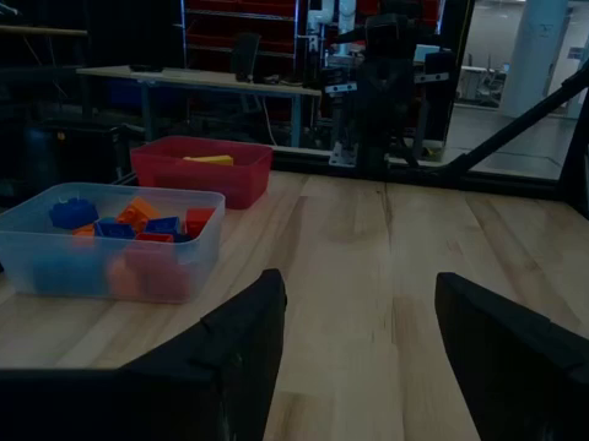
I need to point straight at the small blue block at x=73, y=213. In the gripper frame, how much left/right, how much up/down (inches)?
left by 11.1, down by 3.0
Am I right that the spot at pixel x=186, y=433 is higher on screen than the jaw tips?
no
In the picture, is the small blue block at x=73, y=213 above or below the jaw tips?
above
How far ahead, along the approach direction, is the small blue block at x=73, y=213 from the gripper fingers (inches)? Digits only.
11.6
